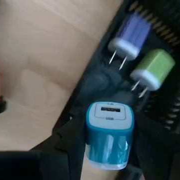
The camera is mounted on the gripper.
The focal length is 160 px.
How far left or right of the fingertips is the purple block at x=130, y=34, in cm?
For the purple block at x=130, y=34: 2.6 centimetres right.
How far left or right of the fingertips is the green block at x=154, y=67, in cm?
For the green block at x=154, y=67: 5.6 centimetres right.
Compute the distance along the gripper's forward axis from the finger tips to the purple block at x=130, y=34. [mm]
That'd be 73 millimetres.
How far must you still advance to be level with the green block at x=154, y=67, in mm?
It's 77 millimetres.
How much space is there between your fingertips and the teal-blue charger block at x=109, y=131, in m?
The gap is 0.026 metres.
